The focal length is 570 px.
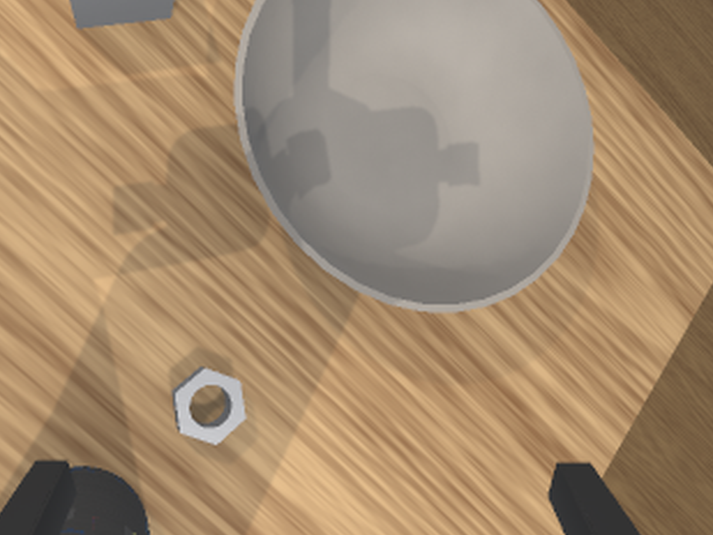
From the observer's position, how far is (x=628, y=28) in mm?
1593

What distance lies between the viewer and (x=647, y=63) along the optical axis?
160.3cm

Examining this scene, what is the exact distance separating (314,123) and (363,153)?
2.7 cm

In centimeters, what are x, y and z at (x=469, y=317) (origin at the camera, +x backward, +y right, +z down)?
(-28.3, 5.3, 2.4)

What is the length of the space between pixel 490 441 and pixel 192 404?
0.142 meters

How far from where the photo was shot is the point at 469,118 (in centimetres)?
28.9

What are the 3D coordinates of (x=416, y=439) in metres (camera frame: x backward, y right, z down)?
(-0.264, 0.026, 0.078)

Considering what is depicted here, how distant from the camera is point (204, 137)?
0.241 metres

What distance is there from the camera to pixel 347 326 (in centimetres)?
25.7

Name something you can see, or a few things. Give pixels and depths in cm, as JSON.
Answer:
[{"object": "nut", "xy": [222, 420], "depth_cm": 22.1}, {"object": "bowl", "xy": [414, 118], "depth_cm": 27.9}]

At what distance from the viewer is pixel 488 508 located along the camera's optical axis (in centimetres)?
27.4

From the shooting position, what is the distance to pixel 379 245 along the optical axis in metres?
0.258

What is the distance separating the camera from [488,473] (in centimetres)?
27.6
